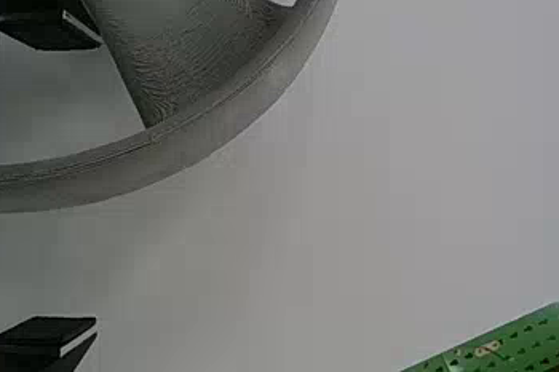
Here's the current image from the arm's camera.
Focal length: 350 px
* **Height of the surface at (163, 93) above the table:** 89 mm.
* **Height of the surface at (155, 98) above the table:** 89 mm.
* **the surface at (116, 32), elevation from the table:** 90 mm.
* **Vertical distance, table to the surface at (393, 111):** 0 mm.
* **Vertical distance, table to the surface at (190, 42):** 89 mm.
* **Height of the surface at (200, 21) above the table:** 89 mm.
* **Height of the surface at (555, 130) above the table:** 0 mm.
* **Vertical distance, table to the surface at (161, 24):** 89 mm.
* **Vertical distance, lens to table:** 218 mm.
